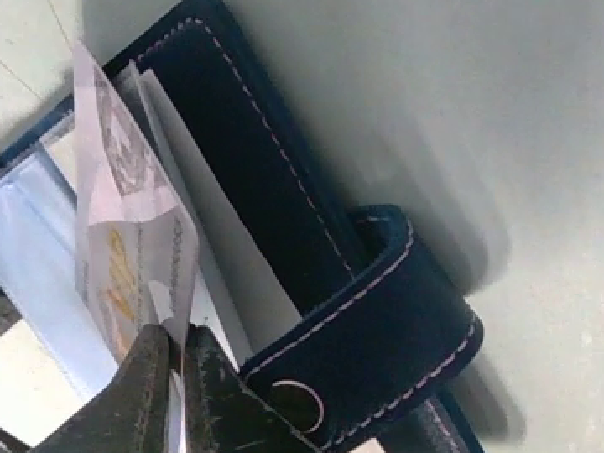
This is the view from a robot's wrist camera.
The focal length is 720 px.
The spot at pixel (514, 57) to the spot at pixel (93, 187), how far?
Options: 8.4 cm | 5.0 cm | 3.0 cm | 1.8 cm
8.4 cm
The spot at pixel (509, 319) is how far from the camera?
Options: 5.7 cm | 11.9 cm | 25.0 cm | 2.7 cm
11.9 cm
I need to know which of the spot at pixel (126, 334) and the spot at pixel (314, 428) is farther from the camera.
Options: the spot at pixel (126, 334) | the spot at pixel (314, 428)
the spot at pixel (126, 334)
